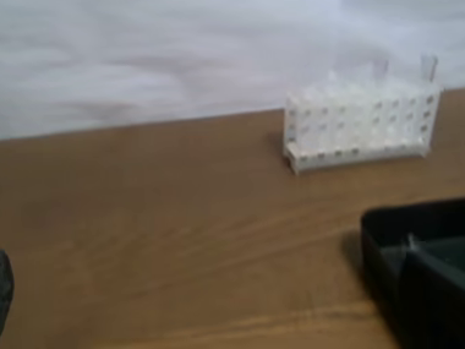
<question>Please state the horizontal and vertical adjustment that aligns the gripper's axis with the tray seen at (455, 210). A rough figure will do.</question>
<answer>Right: 9 inches; down: 6 inches</answer>
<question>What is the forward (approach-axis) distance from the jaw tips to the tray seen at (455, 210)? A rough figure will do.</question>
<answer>9 inches</answer>
